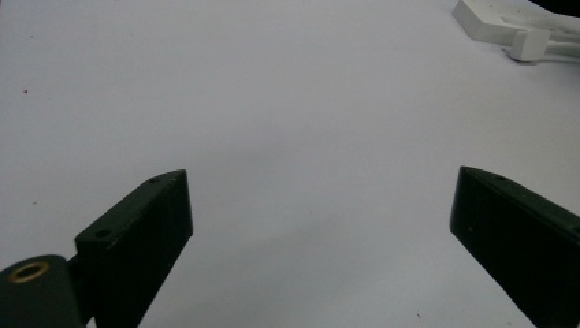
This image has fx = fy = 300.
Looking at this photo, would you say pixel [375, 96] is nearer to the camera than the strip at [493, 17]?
Yes

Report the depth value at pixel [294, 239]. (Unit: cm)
About 16.6cm

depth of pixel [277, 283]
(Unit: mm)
About 149mm

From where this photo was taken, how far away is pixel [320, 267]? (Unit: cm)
About 15.8cm

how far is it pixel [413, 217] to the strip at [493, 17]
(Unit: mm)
About 370mm

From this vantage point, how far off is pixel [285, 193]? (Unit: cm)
About 18.6cm

